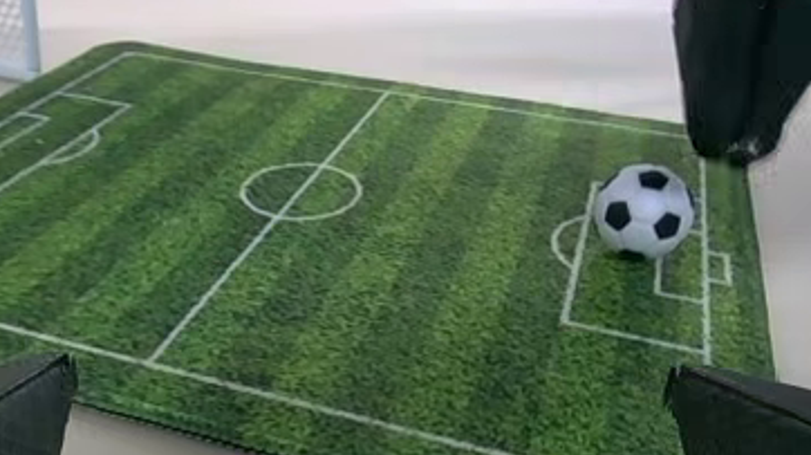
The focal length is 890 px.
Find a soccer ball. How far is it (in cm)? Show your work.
Pixel: (639, 209)
Endpoints: (596, 194), (692, 226)
Apparent size = √((692 - 596)² + (226 - 194)²) = 101 px
Real size ≈ 2.3 cm
Distance from the camera = focal length · real size / apparent size = 890 · 2.3 / 101 = 20.3 cm
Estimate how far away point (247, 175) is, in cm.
24.8
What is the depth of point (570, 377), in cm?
17.4
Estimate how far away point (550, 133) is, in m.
0.28
